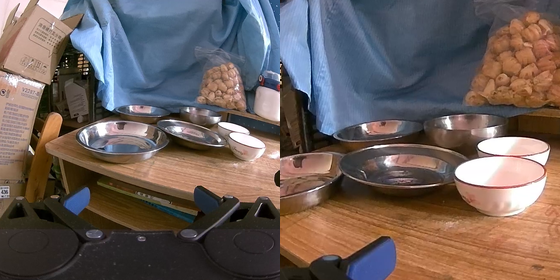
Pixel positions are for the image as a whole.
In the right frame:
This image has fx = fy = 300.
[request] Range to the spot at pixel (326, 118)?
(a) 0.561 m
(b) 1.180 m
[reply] (a) 0.561 m
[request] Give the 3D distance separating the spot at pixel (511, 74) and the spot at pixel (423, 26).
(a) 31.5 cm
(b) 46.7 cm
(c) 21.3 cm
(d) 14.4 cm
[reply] (c) 21.3 cm
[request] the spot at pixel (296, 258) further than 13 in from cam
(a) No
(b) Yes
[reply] (a) No
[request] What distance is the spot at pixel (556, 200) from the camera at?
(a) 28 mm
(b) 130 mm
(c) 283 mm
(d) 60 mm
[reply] (c) 283 mm
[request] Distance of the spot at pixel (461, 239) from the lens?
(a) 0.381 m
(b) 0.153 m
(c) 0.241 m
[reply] (c) 0.241 m
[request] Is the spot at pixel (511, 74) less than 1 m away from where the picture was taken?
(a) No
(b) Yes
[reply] (b) Yes
